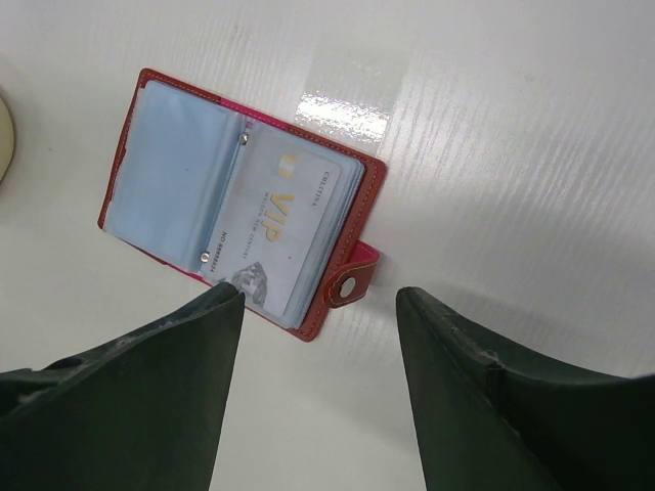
Input: Where along the depth axis is the point at x=293, y=446, counting from the camera, in millimetres?
Output: 232 mm.
Input: Which sits further from the lens, the point at x=514, y=122 or the point at x=222, y=239?
Output: The point at x=222, y=239.
Input: Based on this photo, what's the distance between the point at x=199, y=247 and the point at x=293, y=446, in millimetres?
Output: 128 mm.
Input: What distance is the point at x=199, y=247 from the camera at, in millimetres?
Output: 228 mm.
Input: How far back from the lens is the point at x=591, y=193, in millimetres?
Output: 171 mm.
Input: Which is the more faraway one, the point at x=402, y=182 or the point at x=149, y=224?
Output: The point at x=149, y=224.
